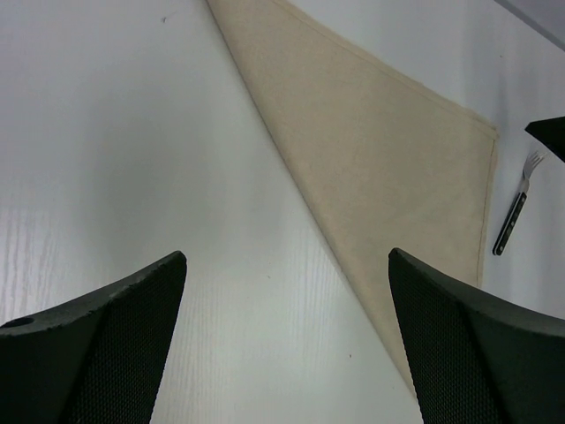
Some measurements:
Which of pixel x=355, y=120 and pixel x=495, y=307 is at the greater distance from the camera?

Pixel x=355, y=120.

Pixel x=493, y=325 is it farther from camera than pixel x=549, y=211? True or false?

False.

In this photo, does pixel x=52, y=232 lie less than 0.5 metres from the point the shot was taken from? True or false?

True.

